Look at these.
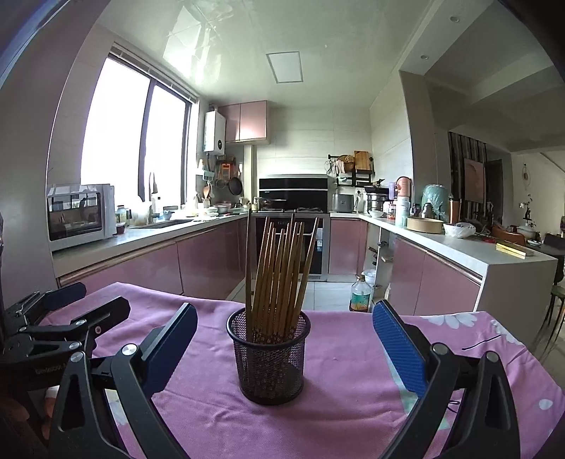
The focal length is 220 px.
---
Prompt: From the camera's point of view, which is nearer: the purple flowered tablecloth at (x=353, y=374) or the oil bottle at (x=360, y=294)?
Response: Of the purple flowered tablecloth at (x=353, y=374) and the oil bottle at (x=360, y=294), the one in front from the camera's view is the purple flowered tablecloth.

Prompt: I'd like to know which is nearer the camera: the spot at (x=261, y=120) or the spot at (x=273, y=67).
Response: Between the spot at (x=261, y=120) and the spot at (x=273, y=67), the lens is nearest to the spot at (x=273, y=67).

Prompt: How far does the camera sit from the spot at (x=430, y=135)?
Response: The depth of the spot at (x=430, y=135) is 1.36 m.

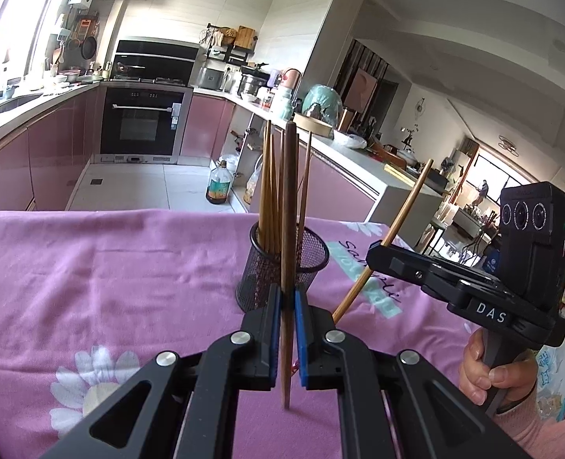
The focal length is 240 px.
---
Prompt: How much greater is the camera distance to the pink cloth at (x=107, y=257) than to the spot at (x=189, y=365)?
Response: The camera's distance to the pink cloth at (x=107, y=257) is greater than its distance to the spot at (x=189, y=365) by 0.18 m.

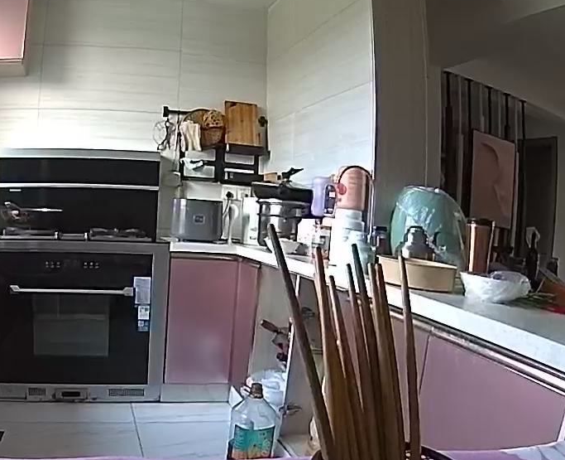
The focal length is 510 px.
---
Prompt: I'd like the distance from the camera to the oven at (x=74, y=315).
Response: The estimated depth of the oven at (x=74, y=315) from the camera is 2.16 m.

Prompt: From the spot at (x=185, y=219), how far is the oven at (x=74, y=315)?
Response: The segment joining the spot at (x=185, y=219) and the oven at (x=74, y=315) has a length of 0.70 m.

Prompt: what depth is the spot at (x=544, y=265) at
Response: Relative to the camera, the spot at (x=544, y=265) sits at a depth of 2.82 m.

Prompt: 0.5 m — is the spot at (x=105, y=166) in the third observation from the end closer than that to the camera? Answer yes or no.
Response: No

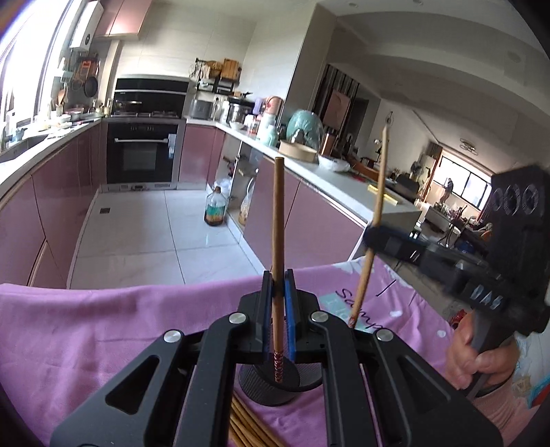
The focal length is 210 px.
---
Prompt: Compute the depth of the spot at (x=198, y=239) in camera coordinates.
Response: In camera coordinates, the spot at (x=198, y=239) has a depth of 1.57 m.

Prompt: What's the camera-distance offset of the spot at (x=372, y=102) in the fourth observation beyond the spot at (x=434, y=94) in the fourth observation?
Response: From the viewpoint, the spot at (x=372, y=102) in the fourth observation is farther than the spot at (x=434, y=94) in the fourth observation by approximately 1.41 m.

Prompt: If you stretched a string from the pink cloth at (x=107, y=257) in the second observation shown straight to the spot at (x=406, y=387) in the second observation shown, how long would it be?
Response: The estimated distance from the spot at (x=406, y=387) in the second observation shown to the pink cloth at (x=107, y=257) in the second observation shown is 0.33 m.

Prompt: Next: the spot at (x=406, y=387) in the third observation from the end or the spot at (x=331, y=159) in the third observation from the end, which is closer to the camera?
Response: Of the two, the spot at (x=406, y=387) in the third observation from the end and the spot at (x=331, y=159) in the third observation from the end, the one nearest the camera is the spot at (x=406, y=387) in the third observation from the end.

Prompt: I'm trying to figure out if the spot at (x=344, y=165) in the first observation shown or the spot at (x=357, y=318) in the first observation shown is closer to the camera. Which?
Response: For the spot at (x=344, y=165) in the first observation shown versus the spot at (x=357, y=318) in the first observation shown, closer to the camera is the spot at (x=357, y=318) in the first observation shown.

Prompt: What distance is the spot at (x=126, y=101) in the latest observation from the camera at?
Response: From where the picture was taken, the spot at (x=126, y=101) in the latest observation is about 1.54 m away.

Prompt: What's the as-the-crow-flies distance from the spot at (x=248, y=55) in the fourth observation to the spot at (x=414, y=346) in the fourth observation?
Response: The direct distance between the spot at (x=248, y=55) in the fourth observation and the spot at (x=414, y=346) in the fourth observation works out to 2.98 m.

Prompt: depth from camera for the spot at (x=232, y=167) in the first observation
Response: The distance between the lens and the spot at (x=232, y=167) in the first observation is 2.75 m.

